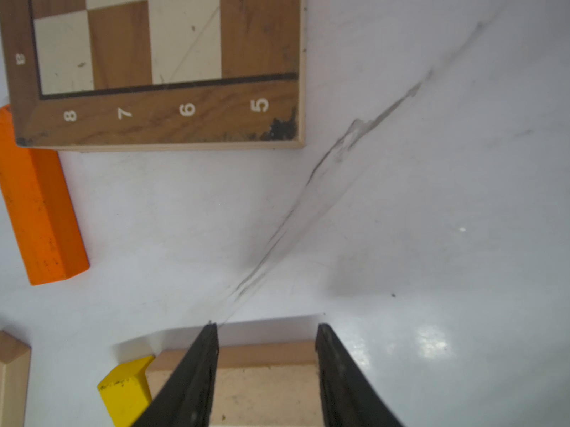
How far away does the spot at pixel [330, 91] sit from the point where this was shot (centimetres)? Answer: 9.5
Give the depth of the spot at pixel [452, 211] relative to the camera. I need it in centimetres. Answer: 9.8
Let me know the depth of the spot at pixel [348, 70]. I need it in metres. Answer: 0.093
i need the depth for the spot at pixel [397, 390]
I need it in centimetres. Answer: 11.4
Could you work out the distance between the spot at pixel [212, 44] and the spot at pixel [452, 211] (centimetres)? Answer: 10.3
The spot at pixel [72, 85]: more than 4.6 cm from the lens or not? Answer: Yes.
